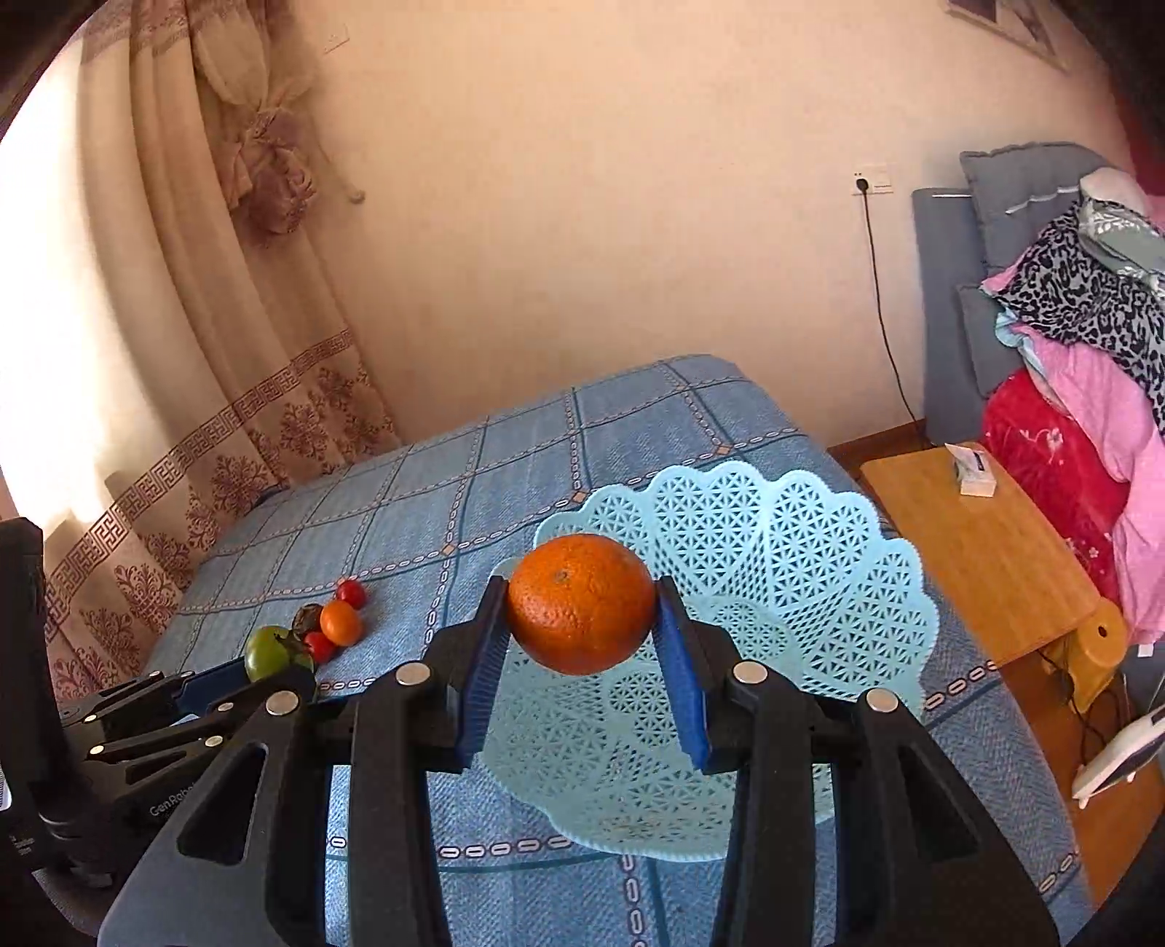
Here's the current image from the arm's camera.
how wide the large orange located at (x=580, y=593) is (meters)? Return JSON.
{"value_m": 0.037}
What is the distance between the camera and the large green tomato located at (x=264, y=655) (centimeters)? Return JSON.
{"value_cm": 15.0}
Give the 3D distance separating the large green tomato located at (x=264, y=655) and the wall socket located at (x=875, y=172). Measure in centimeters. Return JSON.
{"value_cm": 153.6}
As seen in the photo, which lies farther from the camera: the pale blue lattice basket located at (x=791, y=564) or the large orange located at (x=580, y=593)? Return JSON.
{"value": "pale blue lattice basket"}
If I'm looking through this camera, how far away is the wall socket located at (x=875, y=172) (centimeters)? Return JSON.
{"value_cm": 83.8}
